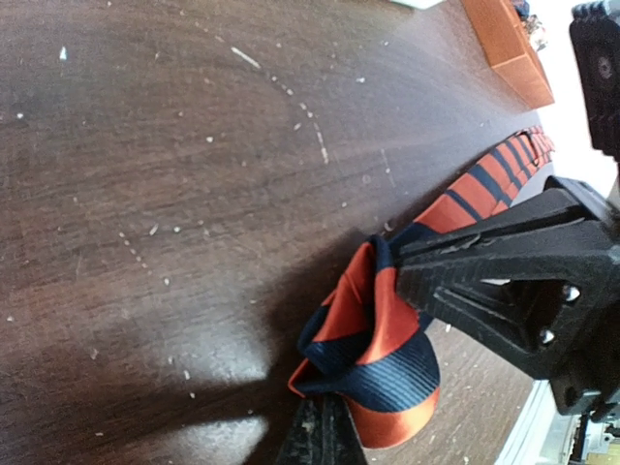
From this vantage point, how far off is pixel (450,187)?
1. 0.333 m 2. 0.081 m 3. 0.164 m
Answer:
3.
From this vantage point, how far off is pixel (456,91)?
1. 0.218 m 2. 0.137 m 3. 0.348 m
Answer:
1.
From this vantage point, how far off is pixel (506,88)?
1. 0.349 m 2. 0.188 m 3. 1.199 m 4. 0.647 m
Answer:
1.
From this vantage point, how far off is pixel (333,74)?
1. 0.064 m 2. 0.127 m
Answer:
2.
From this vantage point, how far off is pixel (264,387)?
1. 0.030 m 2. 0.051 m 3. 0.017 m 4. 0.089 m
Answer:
4.
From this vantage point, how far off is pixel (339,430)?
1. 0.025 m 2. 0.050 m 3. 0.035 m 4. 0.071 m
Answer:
4.
